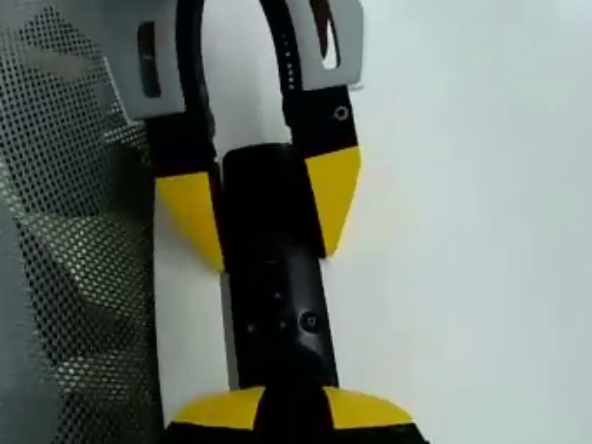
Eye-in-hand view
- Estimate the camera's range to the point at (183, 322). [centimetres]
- 16.2 centimetres
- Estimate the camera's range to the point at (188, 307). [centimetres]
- 16.4 centimetres
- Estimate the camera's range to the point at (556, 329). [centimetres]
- 14.8 centimetres
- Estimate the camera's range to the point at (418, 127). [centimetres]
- 20.2 centimetres
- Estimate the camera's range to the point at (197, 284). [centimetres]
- 16.9 centimetres
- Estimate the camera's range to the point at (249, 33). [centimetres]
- 24.3 centimetres
